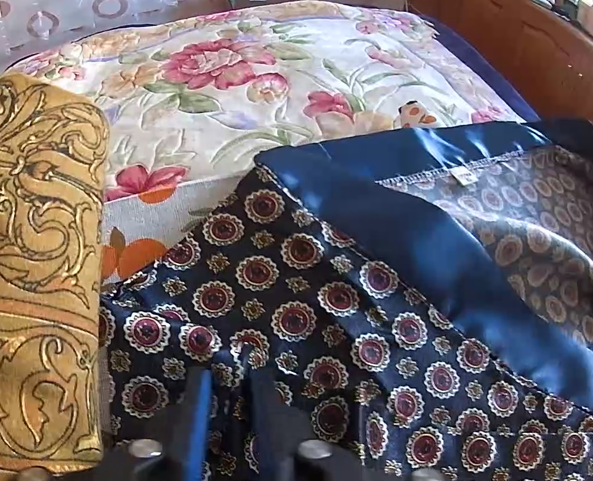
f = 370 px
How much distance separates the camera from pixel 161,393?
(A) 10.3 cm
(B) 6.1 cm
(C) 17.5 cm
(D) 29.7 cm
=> (A) 10.3 cm
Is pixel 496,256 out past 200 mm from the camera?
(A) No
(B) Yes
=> (A) No
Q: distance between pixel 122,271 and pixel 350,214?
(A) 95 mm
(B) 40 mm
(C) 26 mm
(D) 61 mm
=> (A) 95 mm
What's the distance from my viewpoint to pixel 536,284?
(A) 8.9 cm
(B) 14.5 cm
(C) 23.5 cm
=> (B) 14.5 cm
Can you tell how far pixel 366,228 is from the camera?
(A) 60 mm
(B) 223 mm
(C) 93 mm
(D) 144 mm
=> (D) 144 mm
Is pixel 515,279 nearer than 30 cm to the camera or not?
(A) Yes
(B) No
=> (A) Yes
